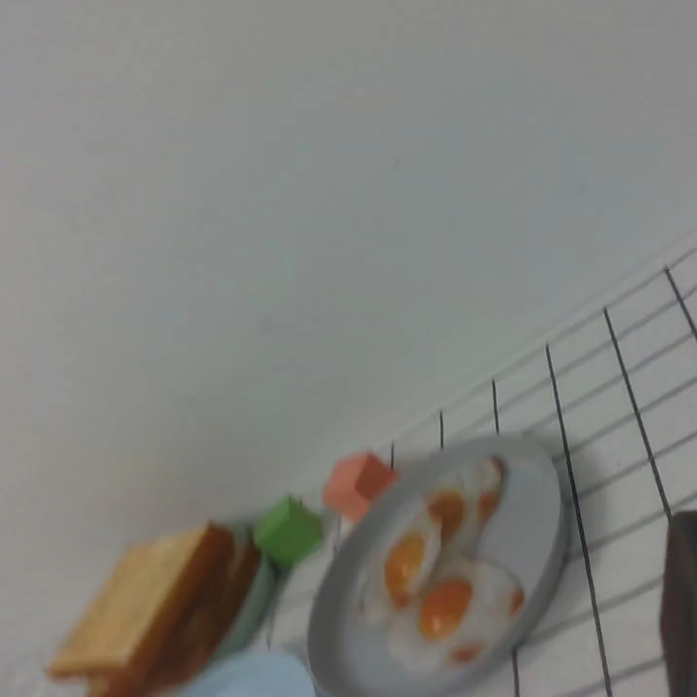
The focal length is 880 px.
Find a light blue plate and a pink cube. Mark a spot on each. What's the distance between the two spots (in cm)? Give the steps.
Light blue plate: at (272, 671), depth ≈ 55.2 cm
Pink cube: at (362, 477), depth ≈ 60.0 cm
Difference in the image plane ≈ 12.6 cm
Depth difference = 60.0 − 55.2 = 4.8 cm
Straight-line distance = √(difference in the image plane² + depth difference²) = √(12.6² + 4.8²) = 13.5 cm
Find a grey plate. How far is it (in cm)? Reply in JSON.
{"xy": [353, 669], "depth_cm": 50.6}
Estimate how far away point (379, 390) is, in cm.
66.1
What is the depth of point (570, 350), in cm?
58.4
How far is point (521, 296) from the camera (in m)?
0.61
